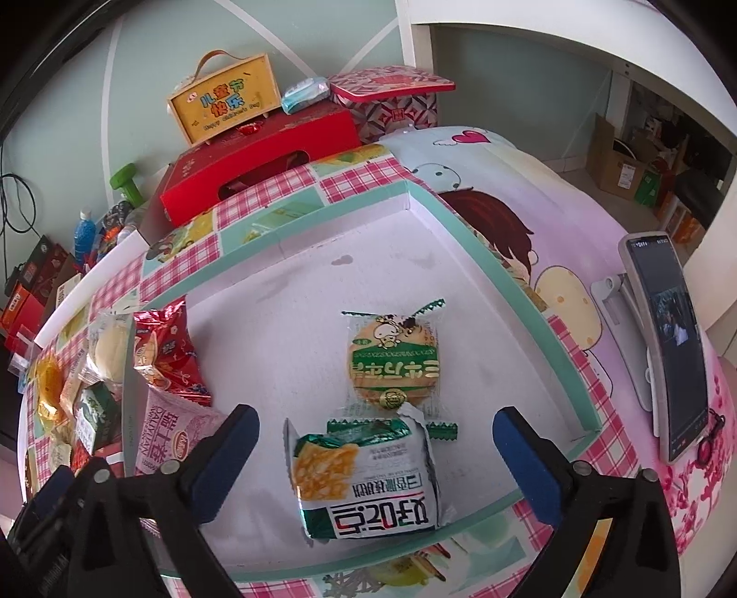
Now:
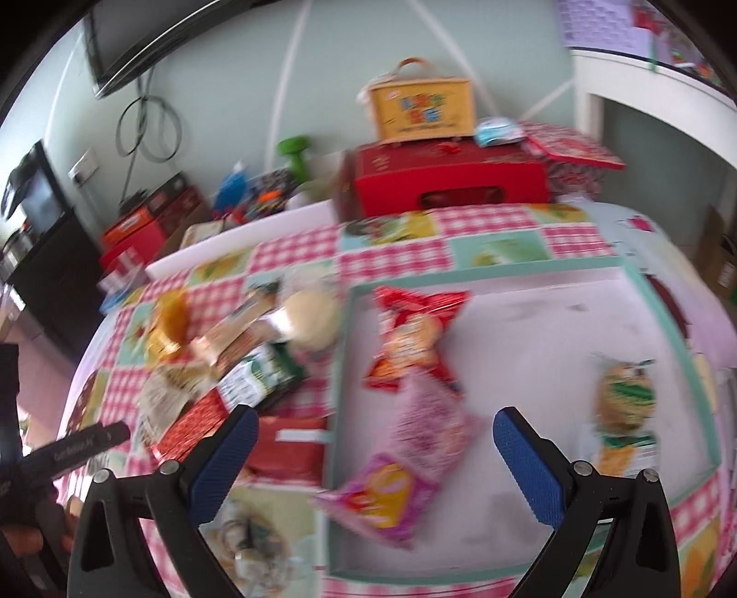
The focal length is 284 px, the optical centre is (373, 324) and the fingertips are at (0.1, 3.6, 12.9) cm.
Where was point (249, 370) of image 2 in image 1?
[83, 414]
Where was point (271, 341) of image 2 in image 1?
[90, 384]
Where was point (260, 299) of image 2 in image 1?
[91, 346]
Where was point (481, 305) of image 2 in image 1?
[239, 292]
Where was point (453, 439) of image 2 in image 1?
[178, 446]
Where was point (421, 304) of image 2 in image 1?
[159, 320]
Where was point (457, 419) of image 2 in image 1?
[180, 425]
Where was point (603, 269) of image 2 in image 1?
[385, 202]
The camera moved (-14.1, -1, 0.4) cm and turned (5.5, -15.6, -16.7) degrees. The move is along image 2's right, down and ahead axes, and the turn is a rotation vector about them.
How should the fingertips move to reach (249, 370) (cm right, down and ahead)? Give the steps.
Match in image 1: (83, 414)
Lens distortion: too large to triangulate
Estimated depth ≈ 20.8 cm
Right of the camera ≈ -9.8 cm
Down from the camera ≈ 3.7 cm
From the fingertips = (right, down, depth) − fingertips = (-9.8, 3.7, 20.8) − (0.1, 3.6, 12.9) = (-9.9, 0.1, 7.9) cm
Would the fingertips close on that exact spot? no
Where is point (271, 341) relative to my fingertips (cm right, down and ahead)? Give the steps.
Match in image 1: (90, 384)
Lens distortion: too large to triangulate
Estimated depth ≈ 23.2 cm
Right of the camera ≈ -8.7 cm
Down from the camera ≈ 1.5 cm
From the fingertips = (right, down, depth) − fingertips = (-8.7, 1.5, 23.2) − (0.1, 3.6, 12.9) = (-8.8, -2.1, 10.3) cm
Would the fingertips close on that exact spot? no
